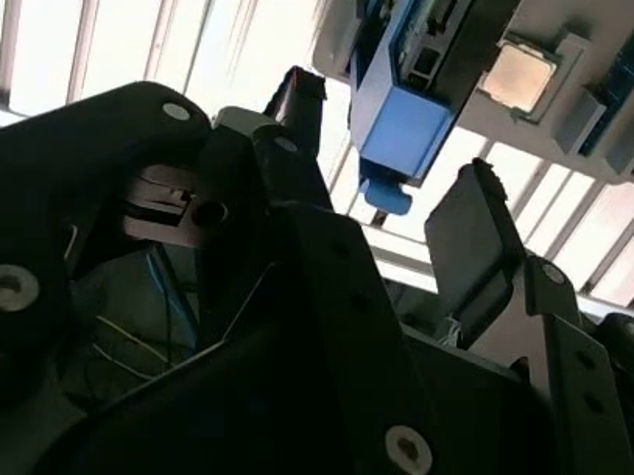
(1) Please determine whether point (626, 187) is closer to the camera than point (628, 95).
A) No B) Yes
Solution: A) No
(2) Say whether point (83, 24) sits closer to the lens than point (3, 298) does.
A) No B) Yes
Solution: A) No
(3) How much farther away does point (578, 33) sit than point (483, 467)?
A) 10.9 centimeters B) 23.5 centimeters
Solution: B) 23.5 centimeters
